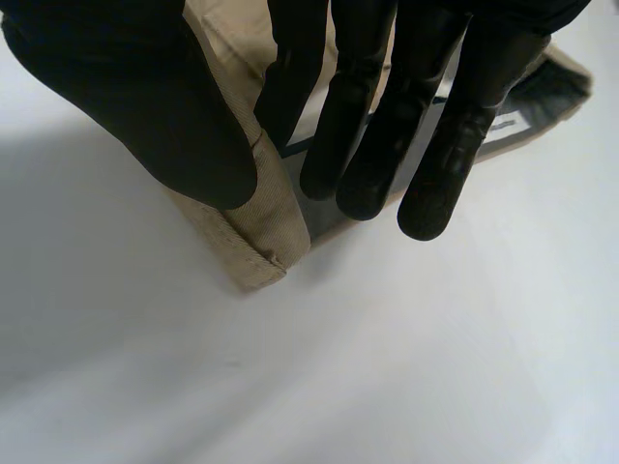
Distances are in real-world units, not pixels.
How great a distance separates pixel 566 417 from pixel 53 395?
29.0 cm

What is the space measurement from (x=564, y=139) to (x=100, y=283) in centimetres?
38.5

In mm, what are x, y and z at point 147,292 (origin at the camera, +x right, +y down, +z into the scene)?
(-60, 24, 144)

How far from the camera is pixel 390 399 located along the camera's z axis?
0.184 metres

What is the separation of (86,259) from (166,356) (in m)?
0.046

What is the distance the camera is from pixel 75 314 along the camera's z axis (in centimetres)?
13.3

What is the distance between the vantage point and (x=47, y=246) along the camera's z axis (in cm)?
13.3

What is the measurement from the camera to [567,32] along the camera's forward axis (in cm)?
41.9

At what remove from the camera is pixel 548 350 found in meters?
0.252

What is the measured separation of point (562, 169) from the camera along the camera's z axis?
12.82 inches

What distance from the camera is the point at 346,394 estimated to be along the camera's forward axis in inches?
6.86

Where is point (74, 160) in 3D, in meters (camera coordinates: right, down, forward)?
(-0.087, -0.026, 0.142)

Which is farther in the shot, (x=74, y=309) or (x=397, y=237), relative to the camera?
(x=397, y=237)

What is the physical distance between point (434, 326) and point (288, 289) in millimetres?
90

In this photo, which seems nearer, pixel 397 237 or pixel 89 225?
pixel 89 225

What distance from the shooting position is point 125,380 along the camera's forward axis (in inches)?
5.36
